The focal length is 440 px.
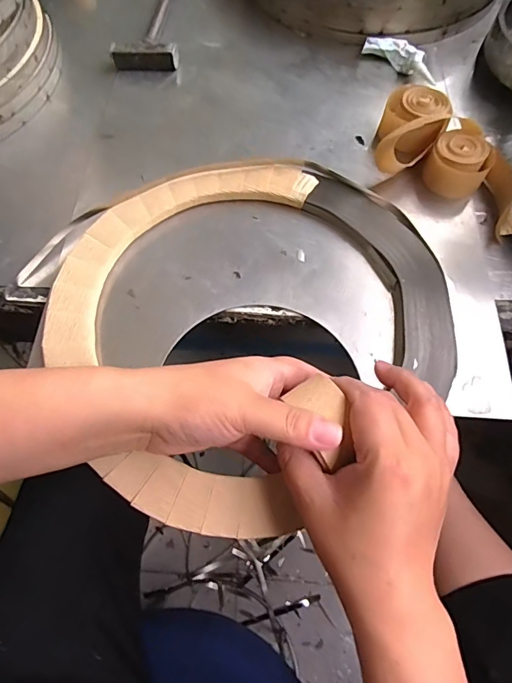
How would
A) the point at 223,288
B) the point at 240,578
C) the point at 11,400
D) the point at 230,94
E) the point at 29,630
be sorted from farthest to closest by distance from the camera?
the point at 240,578
the point at 230,94
the point at 29,630
the point at 223,288
the point at 11,400

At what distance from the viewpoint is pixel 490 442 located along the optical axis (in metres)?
1.011

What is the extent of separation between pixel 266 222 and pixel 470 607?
1.221 ft

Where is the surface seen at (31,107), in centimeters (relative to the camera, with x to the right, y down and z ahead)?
(-23.9, -25.0, 44.9)

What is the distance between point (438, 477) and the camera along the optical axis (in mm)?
250

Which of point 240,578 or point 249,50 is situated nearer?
point 249,50

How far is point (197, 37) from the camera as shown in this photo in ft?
1.698

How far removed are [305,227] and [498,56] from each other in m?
0.306

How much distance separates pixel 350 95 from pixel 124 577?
582mm

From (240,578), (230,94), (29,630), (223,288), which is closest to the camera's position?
(223,288)

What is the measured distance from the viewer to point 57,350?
331 millimetres

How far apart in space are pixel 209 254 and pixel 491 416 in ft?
0.822

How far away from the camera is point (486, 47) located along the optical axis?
0.487m

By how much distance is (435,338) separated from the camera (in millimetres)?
340

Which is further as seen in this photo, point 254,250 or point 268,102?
point 268,102

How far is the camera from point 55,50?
1.565 ft

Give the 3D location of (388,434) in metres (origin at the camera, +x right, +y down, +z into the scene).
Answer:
(0.070, 0.049, 0.241)

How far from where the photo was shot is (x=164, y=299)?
361 mm

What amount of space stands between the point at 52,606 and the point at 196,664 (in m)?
0.179

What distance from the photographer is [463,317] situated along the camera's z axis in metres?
0.357

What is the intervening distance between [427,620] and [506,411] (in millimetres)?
159

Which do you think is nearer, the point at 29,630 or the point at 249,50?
the point at 29,630

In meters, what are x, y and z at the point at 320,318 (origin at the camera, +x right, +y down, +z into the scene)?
(0.051, -0.019, 0.358)
